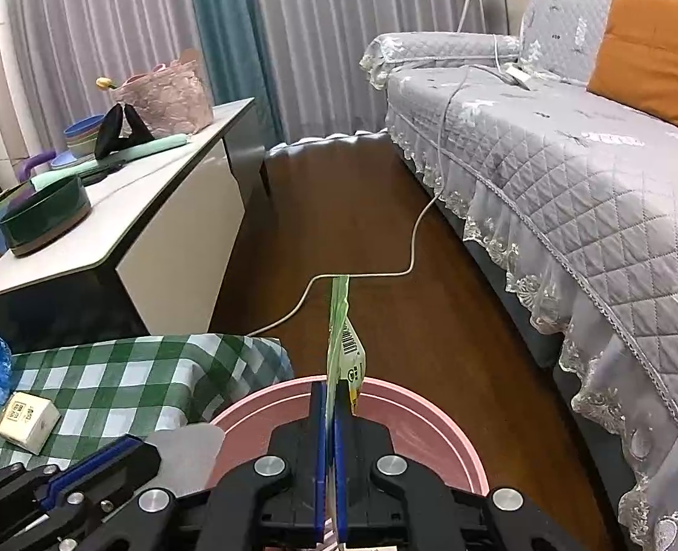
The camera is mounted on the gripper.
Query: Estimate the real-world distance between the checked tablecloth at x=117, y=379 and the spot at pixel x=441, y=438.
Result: 0.307 m
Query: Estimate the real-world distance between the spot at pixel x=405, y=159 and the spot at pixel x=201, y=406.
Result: 1.286 m
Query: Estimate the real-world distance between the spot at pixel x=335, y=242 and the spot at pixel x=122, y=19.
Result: 1.937 m
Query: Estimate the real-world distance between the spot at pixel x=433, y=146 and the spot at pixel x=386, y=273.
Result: 0.372 m
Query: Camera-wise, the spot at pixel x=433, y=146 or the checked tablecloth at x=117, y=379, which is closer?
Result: the checked tablecloth at x=117, y=379
